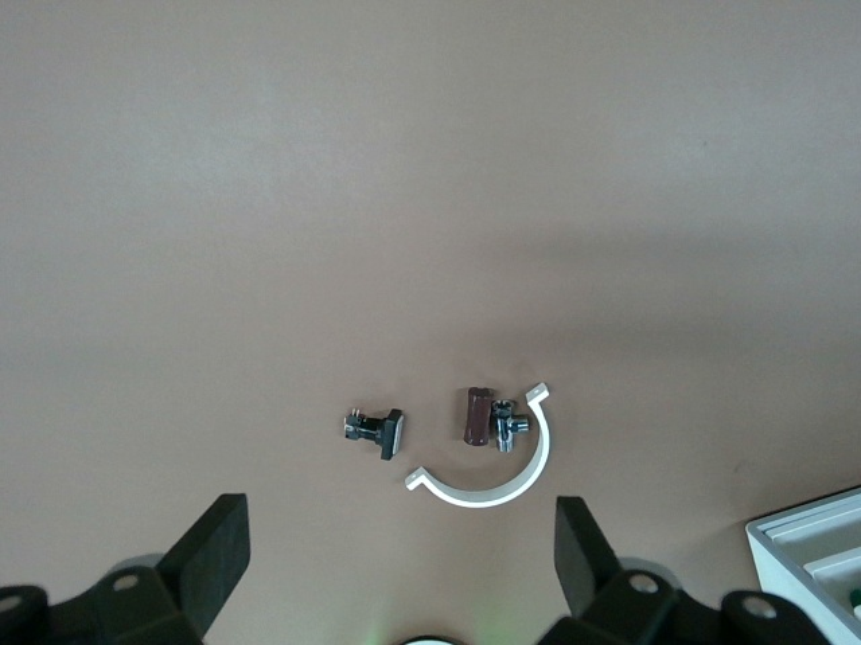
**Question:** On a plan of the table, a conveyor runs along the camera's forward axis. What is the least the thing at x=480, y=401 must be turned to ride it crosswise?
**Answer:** 84 deg

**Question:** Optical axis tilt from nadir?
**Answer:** 14 deg

